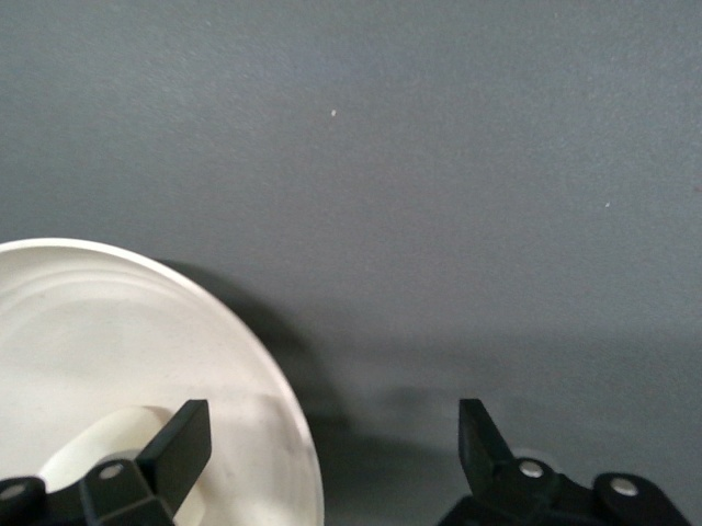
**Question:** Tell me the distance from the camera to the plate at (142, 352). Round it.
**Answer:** 18 centimetres

